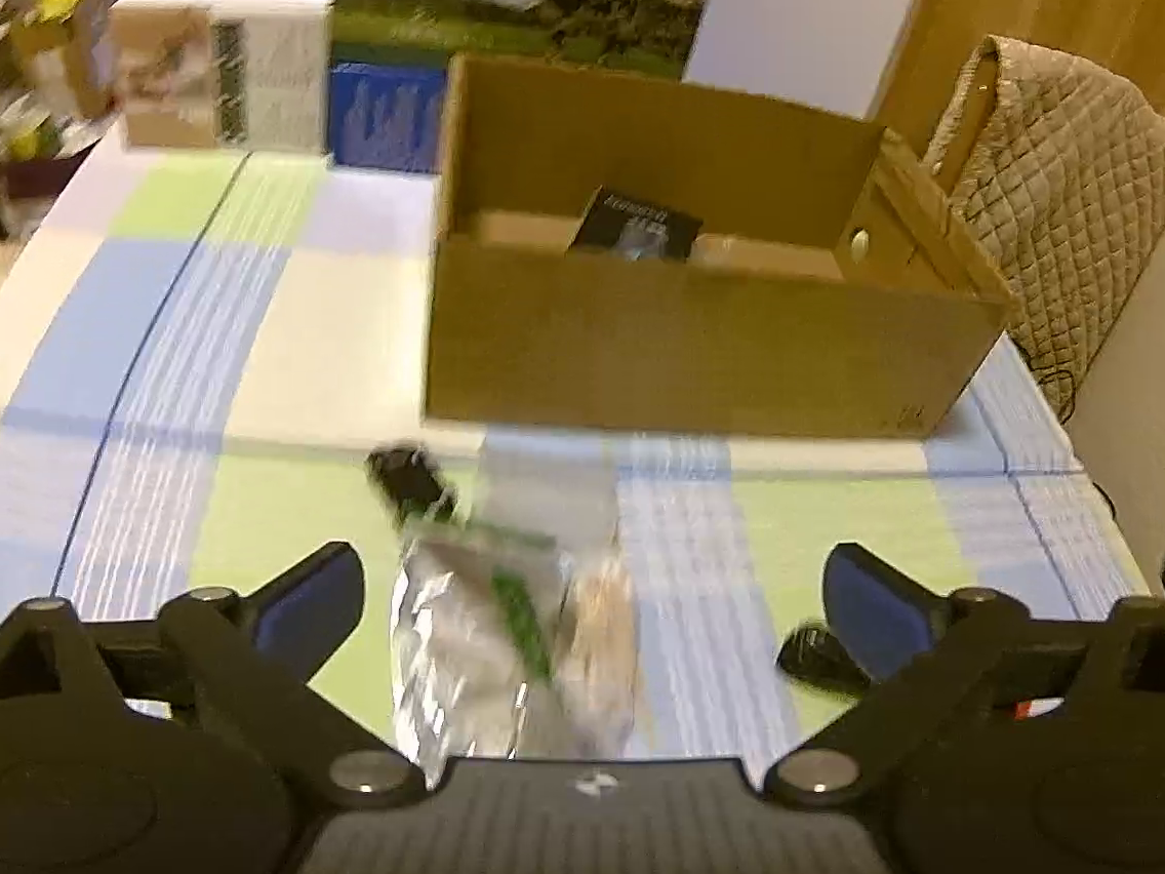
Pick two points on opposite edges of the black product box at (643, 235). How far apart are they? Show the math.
Actual size ≈ 7.8 cm
Edges: (583, 217), (692, 250)
Size in pixels = sqrt((692 - 583)^2 + (250 - 217)^2) = 114 px
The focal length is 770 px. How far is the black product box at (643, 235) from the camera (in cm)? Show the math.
Depth = focal length * actual size / size in pixels = 770 * 7.8 / 114 = 52.7 cm
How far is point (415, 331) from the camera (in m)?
0.471
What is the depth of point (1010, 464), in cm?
49.7
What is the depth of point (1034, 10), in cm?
69.3
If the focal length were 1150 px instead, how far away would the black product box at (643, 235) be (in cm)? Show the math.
Depth = focal length * actual size / size in pixels = 1150 * 7.8 / 114 = 78.7 cm
